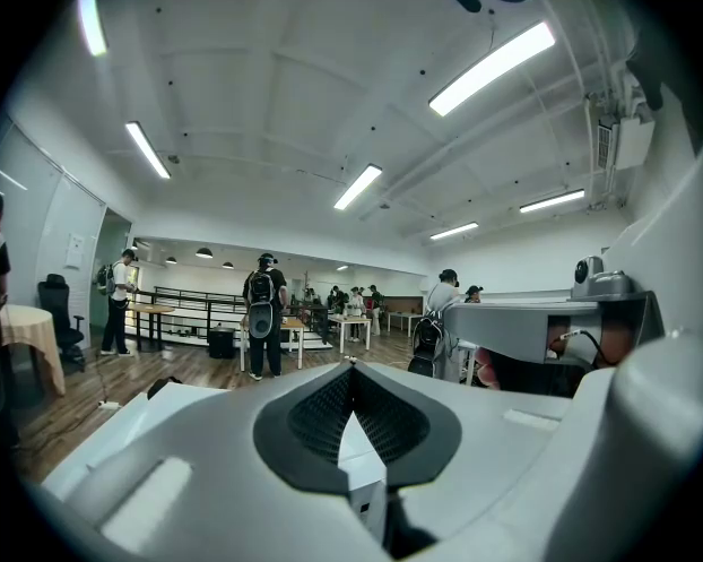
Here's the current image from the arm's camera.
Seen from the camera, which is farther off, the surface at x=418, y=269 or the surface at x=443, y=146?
The surface at x=418, y=269.

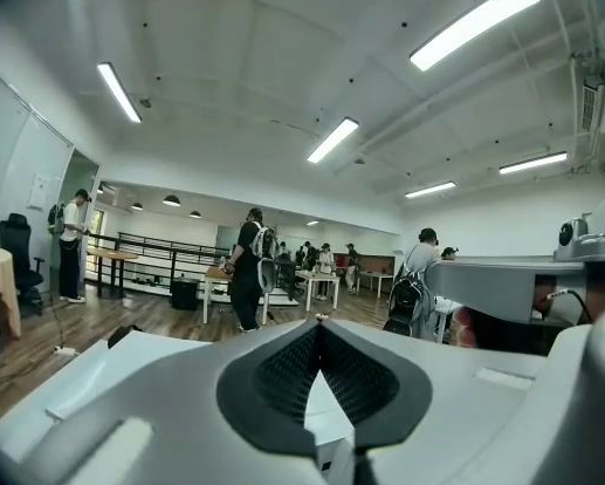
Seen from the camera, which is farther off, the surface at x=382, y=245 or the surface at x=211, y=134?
The surface at x=382, y=245.

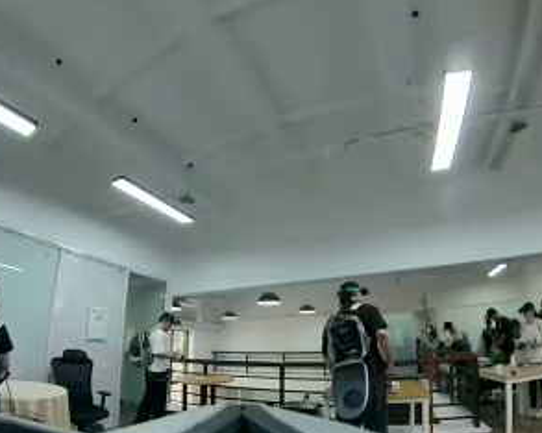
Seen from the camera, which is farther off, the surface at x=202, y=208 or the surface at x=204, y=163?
The surface at x=202, y=208.

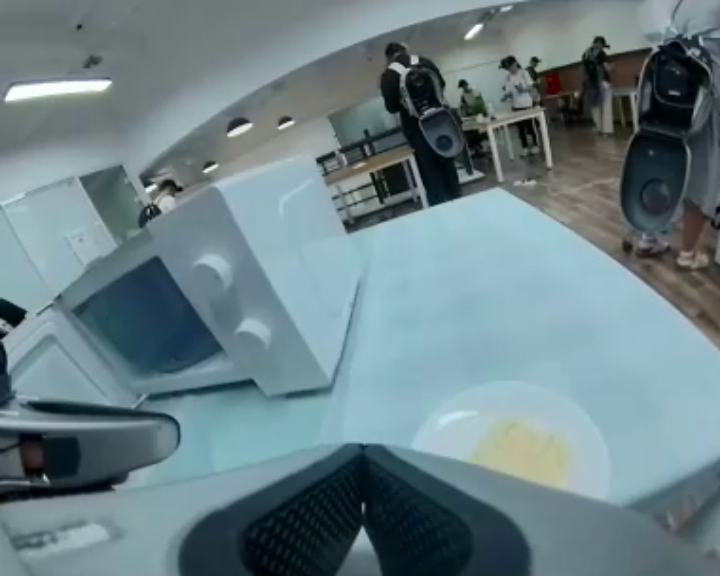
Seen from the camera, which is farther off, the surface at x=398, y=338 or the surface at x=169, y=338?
The surface at x=169, y=338.

